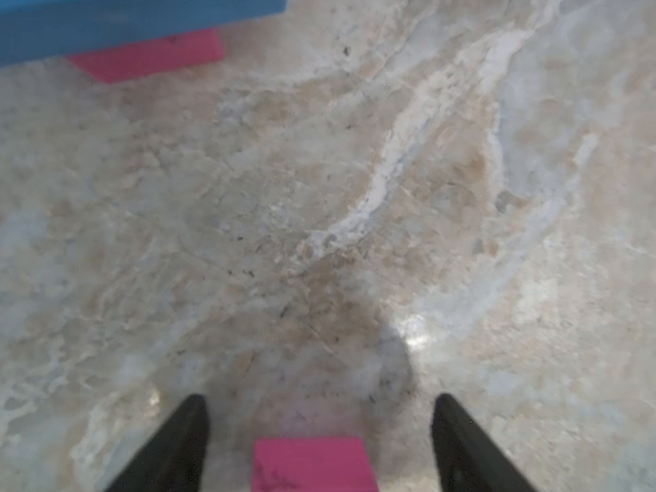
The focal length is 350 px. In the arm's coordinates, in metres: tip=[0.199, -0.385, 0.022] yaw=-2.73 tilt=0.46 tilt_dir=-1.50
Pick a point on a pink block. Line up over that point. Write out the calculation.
Pink block: at (313, 475)
Where the gripper would land: (317, 389)
Offset right in the image ≈ -0.004 m
Offset up in the image ≈ -0.014 m
Image right, in the arm's axes = (cos(yaw), sin(yaw)) = (cos(-2.73), sin(-2.73)) = (-0.916, -0.400)
Image up, in the arm's axes = (-sin(yaw), cos(yaw)) = (0.400, -0.916)
Move = offset right × image right + offset up × image up = -0.004 × (-0.916, -0.400) + (-0.014) × (0.400, -0.916) = (-0.002, 0.014) m
Goal = tip + move = (0.199, -0.385) + (-0.002, 0.014) = (0.197, -0.371) m
Distance to move = √((-0.002)² + 0.014²) = 0.014 m
Lined up already (within 0.02 m)? 0.014 < 0.02, so yes
